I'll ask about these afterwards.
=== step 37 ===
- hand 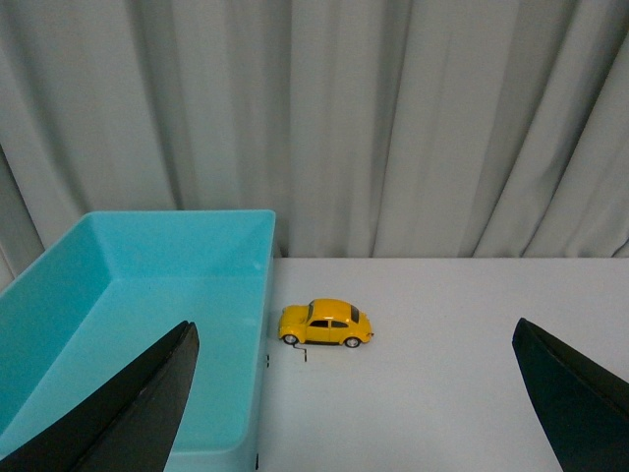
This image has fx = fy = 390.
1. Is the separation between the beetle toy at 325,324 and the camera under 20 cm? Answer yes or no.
no
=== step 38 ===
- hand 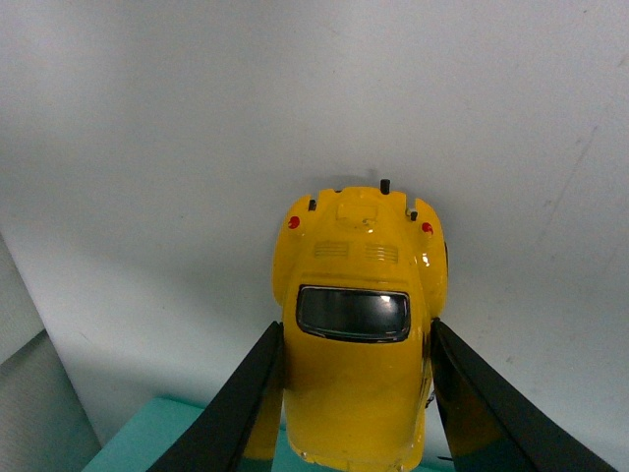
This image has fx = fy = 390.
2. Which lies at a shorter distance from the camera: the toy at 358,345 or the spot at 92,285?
the toy at 358,345
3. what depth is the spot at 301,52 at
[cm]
10.0 cm
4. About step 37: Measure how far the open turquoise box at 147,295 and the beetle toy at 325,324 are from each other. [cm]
24.9 cm
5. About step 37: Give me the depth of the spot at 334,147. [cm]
49.8 cm
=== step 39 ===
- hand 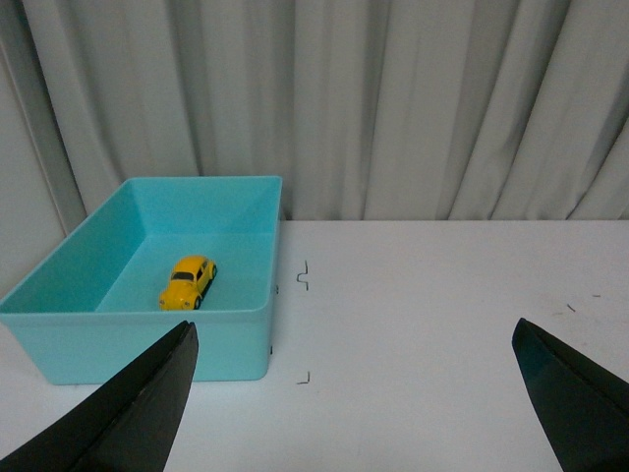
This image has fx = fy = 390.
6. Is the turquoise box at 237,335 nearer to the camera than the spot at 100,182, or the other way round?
the turquoise box at 237,335
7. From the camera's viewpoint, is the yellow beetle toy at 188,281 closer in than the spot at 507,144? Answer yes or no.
yes
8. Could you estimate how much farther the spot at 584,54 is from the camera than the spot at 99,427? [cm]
44.7 cm
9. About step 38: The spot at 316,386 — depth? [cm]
8.8 cm
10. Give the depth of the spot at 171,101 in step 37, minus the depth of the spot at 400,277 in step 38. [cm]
38.6 cm
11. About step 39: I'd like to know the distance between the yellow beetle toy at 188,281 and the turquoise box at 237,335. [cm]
14.1 cm
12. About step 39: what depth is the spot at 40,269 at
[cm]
40.3 cm
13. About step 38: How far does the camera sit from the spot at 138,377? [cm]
20.4 cm
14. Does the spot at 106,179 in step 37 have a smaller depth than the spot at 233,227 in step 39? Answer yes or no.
yes
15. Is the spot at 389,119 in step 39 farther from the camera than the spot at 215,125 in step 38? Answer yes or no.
yes
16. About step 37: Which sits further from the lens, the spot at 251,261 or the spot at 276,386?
the spot at 251,261
